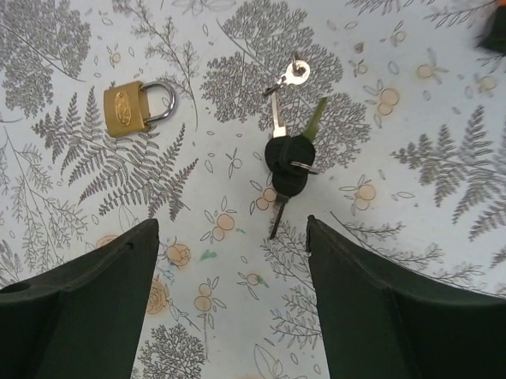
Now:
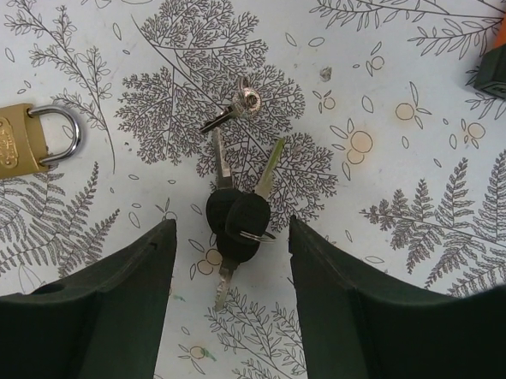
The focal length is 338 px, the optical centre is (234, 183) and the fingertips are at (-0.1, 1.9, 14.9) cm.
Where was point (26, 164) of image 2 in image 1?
[136, 123]
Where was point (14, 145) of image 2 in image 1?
[129, 109]
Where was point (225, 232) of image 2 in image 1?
[279, 168]
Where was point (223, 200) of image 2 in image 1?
[277, 143]
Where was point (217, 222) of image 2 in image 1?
[273, 163]
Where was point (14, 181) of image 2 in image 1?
[124, 140]
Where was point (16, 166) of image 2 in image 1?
[129, 124]
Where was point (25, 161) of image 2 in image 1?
[135, 121]
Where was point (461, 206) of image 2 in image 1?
[480, 146]
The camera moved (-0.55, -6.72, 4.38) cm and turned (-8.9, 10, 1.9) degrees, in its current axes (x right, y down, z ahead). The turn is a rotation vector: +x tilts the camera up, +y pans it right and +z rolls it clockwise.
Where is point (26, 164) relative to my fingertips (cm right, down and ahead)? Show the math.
In image 1: (136, 123)
Lens distortion: small
Without the rotation = (136, 123) rotated by (8.9, -10, -1.9) degrees = (59, 65)
Shift in y = 65 − 164 = -99 px
Pixels from centre = 65 − 183 = -118 px
Depth = (focal length × move down − pixels from centre × move ahead) ÷ shift = (338 × (-6.72) − (-118) × 4.38) ÷ (-99) = (-2271.36 − (-516.84)) ÷ (-99) = -1754.52 ÷ (-99) = 17.7 cm
Right of the camera = (x − centre x) × depth ÷ focal length = (26 − 234) × 17.7 ÷ 338 = -10.9 cm
Down from the camera = (y − centre y) × depth ÷ focal length = (164 − 183) × 17.7 ÷ 338 = -1.0 cm
Offset = (right, down, depth) − fingertips = (-10.9, -1.0, 17.7) − (-0.1, 1.9, 14.9) = (-10.8, -2.9, 2.8) cm
Is that point where the fingertips would close? no
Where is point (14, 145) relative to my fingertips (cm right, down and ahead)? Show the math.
In image 1: (129, 109)
Lens distortion: small
Without the rotation = (129, 109) rotated by (8.9, -10, -1.9) degrees = (49, 48)
Shift in y = 48 − 145 = -97 px
Pixels from centre = 48 − 183 = -135 px
Depth = (focal length × move down − pixels from centre × move ahead) ÷ shift = (338 × (-6.72) − (-135) × 4.38) ÷ (-97) = (-2271.36 − (-591.3)) ÷ (-97) = -1680.06 ÷ (-97) = 17.3 cm
Right of the camera ≈ -11.5 cm
Down from the camera ≈ -2.0 cm
Offset = (right, down, depth) − fingertips = (-11.5, -2.0, 17.3) − (-0.1, 1.9, 14.9) = (-11.4, -3.9, 2.4) cm
Is that point where the fingertips would close? no
